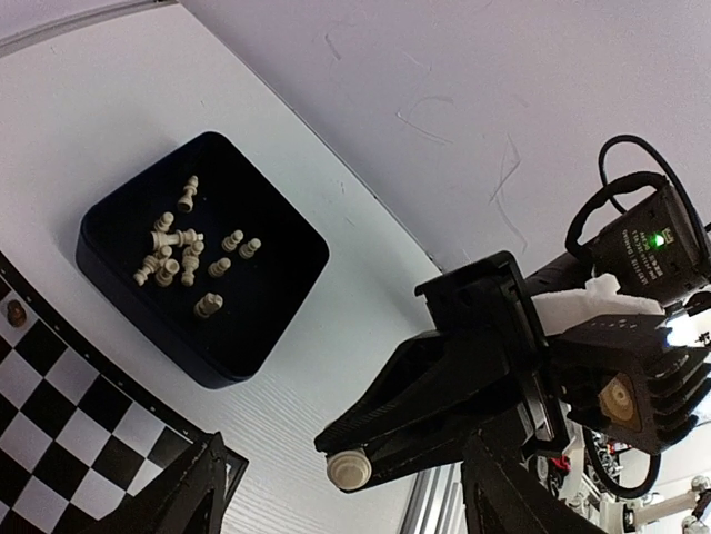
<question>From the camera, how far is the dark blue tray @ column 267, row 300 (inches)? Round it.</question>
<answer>15 inches</answer>
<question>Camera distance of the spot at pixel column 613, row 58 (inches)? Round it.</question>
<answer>15 inches</answer>
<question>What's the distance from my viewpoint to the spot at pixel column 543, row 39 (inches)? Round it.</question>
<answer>16 inches</answer>
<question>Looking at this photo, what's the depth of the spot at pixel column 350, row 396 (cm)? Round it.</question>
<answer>41 centimeters</answer>
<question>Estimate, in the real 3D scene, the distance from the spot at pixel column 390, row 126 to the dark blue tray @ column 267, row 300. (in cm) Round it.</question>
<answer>34 centimeters</answer>
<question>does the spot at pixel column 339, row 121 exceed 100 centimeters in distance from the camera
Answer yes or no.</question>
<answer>No</answer>
